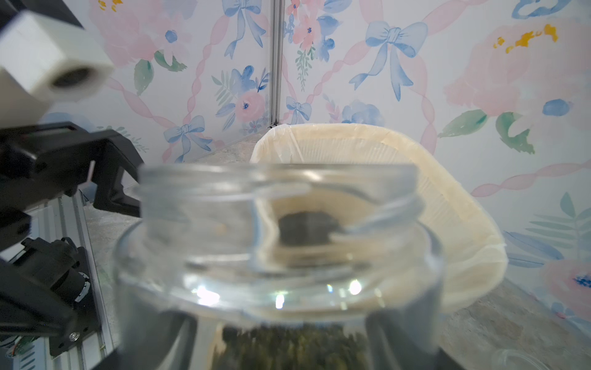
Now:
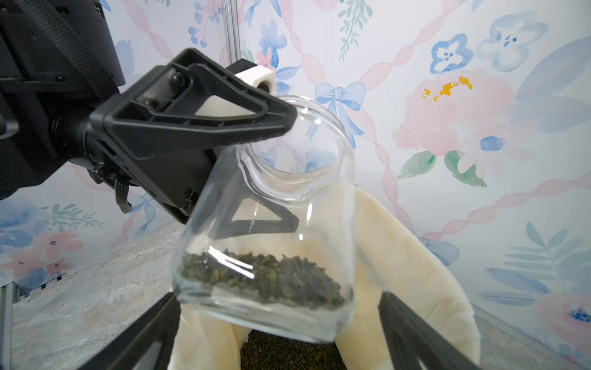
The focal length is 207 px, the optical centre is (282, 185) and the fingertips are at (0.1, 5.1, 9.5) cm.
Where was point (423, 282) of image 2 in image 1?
[460, 223]
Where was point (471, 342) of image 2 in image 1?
[499, 264]
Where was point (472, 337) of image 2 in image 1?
[501, 261]
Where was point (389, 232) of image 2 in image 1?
[433, 179]
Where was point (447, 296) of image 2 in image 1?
[483, 233]
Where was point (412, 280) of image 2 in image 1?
[450, 220]
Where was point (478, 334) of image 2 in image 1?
[505, 260]
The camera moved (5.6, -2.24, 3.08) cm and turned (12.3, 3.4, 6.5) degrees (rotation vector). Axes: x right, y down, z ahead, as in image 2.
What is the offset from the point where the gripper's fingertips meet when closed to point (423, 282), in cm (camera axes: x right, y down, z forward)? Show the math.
In image 1: (460, 223)
Lens distortion: small, but non-square pixels can throw off triangulation
Estimated depth ≈ 21.0 cm
Right of the camera ≈ 14.3 cm
Down from the camera ≈ 9.3 cm
From the fingertips = (right, down, depth) − fingertips = (14.3, 9.3, 21.0) − (0.1, 5.1, 9.5) = (14.2, 4.2, 11.5) cm
Between the fingers? no
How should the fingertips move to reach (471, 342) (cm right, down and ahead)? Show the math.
In image 1: (499, 264)
Lens distortion: small, but non-square pixels can throw off triangulation
Estimated depth ≈ 14.9 cm
Right of the camera ≈ 13.6 cm
Down from the camera ≈ 10.5 cm
From the fingertips = (right, down, depth) − fingertips = (13.6, 10.5, 14.9) − (0.1, 5.1, 9.5) = (13.5, 5.4, 5.4) cm
Between the fingers? no
